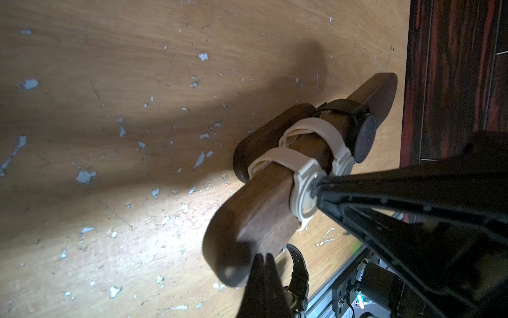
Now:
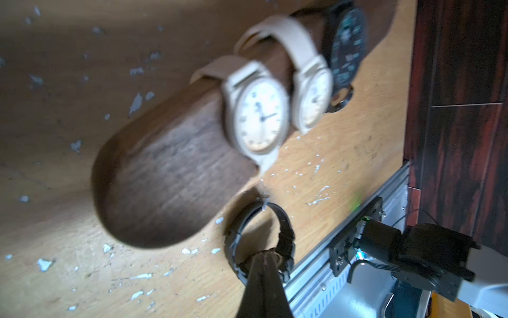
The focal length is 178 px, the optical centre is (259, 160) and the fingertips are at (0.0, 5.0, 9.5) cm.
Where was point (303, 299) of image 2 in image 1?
out of view
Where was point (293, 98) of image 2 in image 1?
[329, 176]
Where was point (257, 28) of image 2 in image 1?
[303, 126]
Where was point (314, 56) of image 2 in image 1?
[345, 148]
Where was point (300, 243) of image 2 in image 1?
[308, 283]
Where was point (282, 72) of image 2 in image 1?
[320, 155]
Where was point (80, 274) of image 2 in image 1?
[136, 302]
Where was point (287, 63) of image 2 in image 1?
[326, 152]
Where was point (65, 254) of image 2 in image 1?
[130, 283]
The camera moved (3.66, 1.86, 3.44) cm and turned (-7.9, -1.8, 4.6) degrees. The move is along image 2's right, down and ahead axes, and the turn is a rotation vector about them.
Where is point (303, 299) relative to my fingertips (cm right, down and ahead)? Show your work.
In image 1: out of view, so can't triangulate
Depth: about 27.6 cm
Right of the camera: about 6.8 cm
Down from the camera: about 20.1 cm
From the fingertips = (right, down, depth) - fingertips = (6.8, 20.1, 27.6) - (0.0, 5.0, 9.5) = (6.8, 15.1, 18.1) cm
Would closing now pinch that exact spot? no
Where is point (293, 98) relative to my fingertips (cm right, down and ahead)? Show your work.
In image 1: (329, 176)
Lens distortion: small, but non-square pixels can throw off triangulation
Depth: about 8.9 cm
Right of the camera: about 1.7 cm
Down from the camera: about -2.9 cm
From the fingertips = (right, down, depth) - fingertips = (1.7, -2.9, 8.9) - (0.0, 5.0, 9.5) = (1.7, -7.9, -0.6) cm
Would closing now pinch that exact spot? no
